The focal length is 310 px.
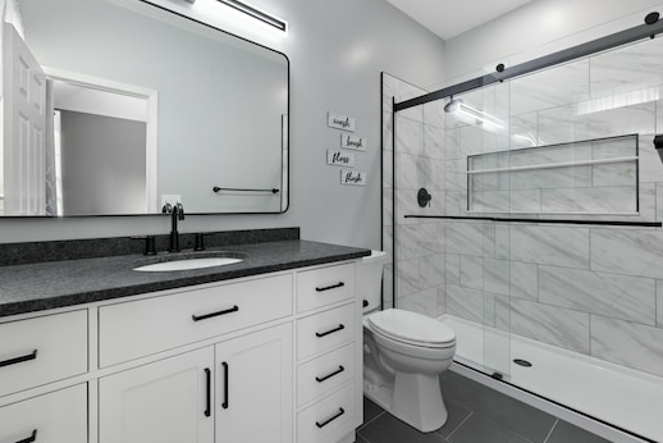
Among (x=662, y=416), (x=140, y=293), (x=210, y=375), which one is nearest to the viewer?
(x=140, y=293)

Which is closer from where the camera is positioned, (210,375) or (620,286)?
(210,375)

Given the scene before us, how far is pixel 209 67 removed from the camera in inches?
60.7

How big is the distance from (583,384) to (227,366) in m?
2.20

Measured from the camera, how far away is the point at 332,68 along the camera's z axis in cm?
211

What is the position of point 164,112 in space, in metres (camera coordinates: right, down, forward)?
(-0.80, -0.52, 1.41)

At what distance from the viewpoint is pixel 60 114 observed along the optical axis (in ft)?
3.80

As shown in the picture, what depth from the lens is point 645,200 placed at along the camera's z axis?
6.95 ft

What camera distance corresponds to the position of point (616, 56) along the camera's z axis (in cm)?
215

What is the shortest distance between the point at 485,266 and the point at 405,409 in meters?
1.39

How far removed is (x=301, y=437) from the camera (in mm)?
1297

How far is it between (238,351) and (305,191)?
3.66 ft

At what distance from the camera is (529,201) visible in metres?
2.53

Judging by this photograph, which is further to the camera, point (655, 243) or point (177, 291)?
point (655, 243)

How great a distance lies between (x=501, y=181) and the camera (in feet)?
8.31

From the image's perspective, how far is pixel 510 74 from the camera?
2107 millimetres

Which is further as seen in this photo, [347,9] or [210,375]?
[347,9]

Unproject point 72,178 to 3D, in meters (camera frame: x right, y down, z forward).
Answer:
(-1.07, -0.18, 1.19)

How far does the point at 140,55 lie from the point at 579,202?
9.50 ft

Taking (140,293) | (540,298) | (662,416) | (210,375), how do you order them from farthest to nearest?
(540,298)
(662,416)
(210,375)
(140,293)

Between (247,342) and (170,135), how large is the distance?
3.38 feet

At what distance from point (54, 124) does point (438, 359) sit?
2006 millimetres

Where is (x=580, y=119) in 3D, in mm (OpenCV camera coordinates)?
(1773, -735, 2337)
